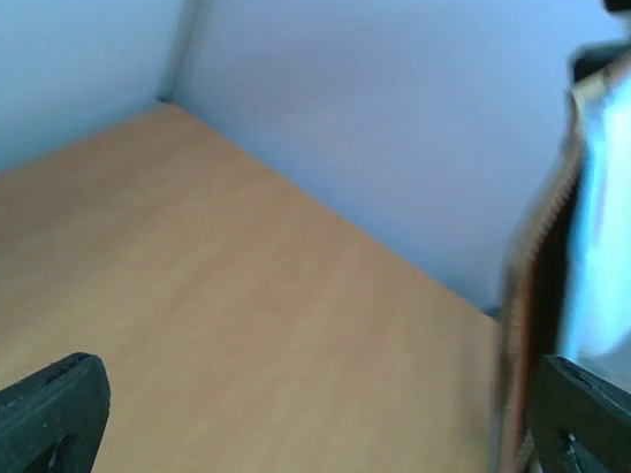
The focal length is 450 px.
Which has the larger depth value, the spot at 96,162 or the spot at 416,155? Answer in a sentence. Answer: Comparing how far the spot at 96,162 and the spot at 416,155 are from the camera, the farther is the spot at 416,155.
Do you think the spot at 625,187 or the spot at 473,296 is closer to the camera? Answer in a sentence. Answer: Of the spot at 625,187 and the spot at 473,296, the one in front from the camera's view is the spot at 625,187.
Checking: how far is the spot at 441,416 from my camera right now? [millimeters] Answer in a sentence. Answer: The distance from the camera to the spot at 441,416 is 587 millimetres.
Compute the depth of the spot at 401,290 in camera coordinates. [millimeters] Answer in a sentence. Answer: Looking through the camera, the spot at 401,290 is about 729 millimetres away.
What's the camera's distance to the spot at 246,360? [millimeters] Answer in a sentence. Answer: Along the camera's viewing axis, the spot at 246,360 is 516 millimetres out.
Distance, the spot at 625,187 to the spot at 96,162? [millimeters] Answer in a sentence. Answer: The Euclidean distance from the spot at 625,187 to the spot at 96,162 measures 630 millimetres.
